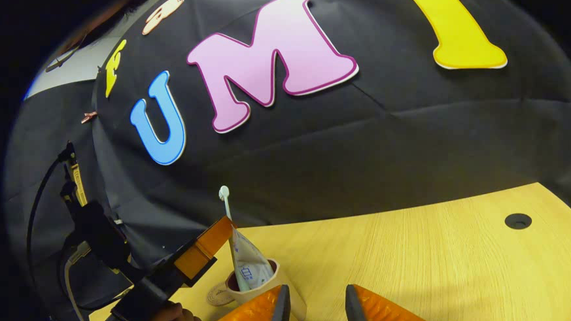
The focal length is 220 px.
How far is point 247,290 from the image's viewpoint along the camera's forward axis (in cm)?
18.9

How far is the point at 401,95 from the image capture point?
1.023 feet

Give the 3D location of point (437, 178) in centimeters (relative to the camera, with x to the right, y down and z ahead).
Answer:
(29.7, 2.9, 33.3)

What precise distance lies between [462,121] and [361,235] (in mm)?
319

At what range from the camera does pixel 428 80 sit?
0.278 m

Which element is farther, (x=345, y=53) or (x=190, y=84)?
(x=190, y=84)

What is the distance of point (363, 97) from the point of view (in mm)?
344

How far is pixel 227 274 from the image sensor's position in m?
0.401

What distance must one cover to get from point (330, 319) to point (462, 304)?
162 mm

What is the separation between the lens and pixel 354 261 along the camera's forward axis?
0.290 meters

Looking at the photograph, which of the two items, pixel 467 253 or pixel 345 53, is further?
pixel 345 53

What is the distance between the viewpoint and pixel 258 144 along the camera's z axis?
483 millimetres

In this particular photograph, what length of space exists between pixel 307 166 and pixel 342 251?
215mm

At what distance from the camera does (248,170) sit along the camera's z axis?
0.535 metres

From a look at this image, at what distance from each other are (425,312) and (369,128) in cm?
34.3

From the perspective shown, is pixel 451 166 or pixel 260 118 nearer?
pixel 451 166

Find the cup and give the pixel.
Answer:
(259, 288)

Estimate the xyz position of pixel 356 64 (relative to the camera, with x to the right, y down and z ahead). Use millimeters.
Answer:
(118, -201, 326)
